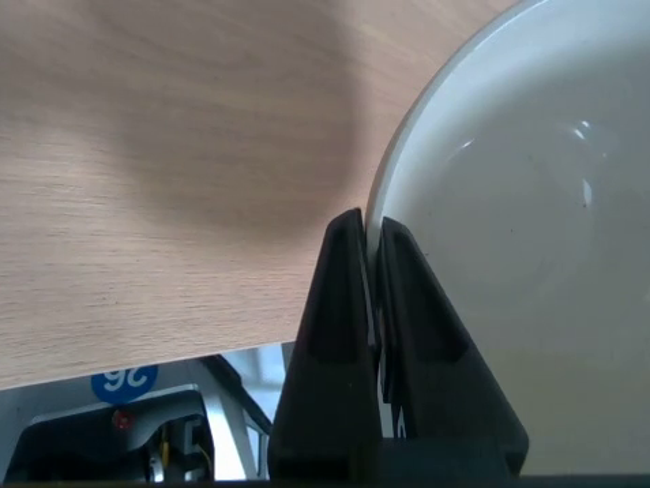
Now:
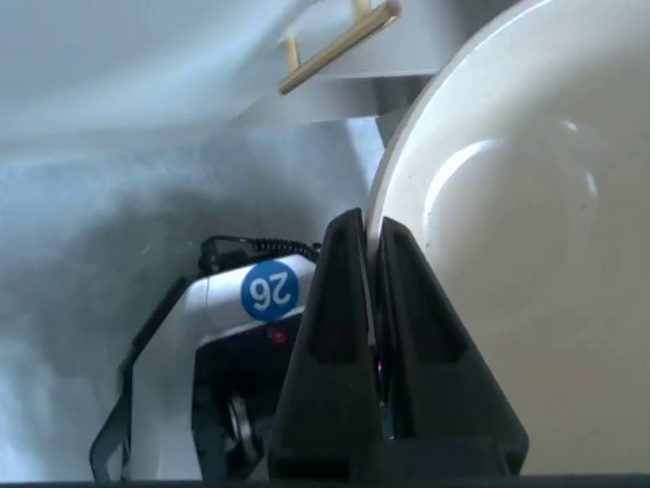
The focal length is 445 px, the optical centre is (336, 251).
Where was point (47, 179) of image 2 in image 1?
out of view
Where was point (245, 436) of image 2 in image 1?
out of view
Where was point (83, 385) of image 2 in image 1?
out of view
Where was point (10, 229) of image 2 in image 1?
out of view
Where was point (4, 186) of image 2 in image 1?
out of view
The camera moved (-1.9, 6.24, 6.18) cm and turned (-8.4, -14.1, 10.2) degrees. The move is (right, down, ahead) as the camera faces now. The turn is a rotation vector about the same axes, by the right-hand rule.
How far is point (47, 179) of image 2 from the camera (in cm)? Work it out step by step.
Same point in image 1: out of view, so can't triangulate
Estimated depth ≈ 73.7 cm
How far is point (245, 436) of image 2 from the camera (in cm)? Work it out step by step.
Same point in image 1: out of view, so can't triangulate
Estimated depth ≈ 72.5 cm
